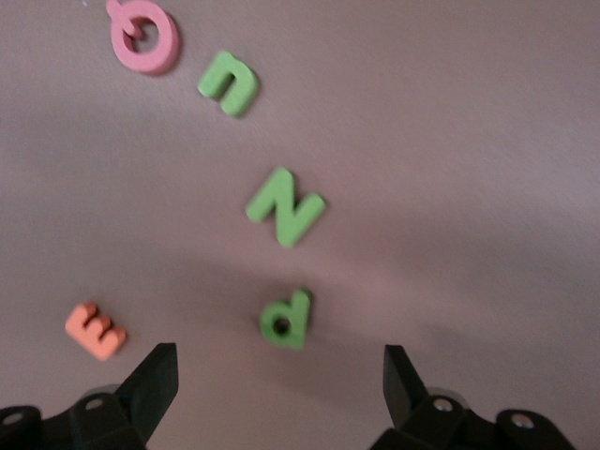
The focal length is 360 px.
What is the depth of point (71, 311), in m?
0.219
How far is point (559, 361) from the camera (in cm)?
19.0
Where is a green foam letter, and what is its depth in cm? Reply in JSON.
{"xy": [228, 70], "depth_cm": 17.5}
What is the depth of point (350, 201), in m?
0.187
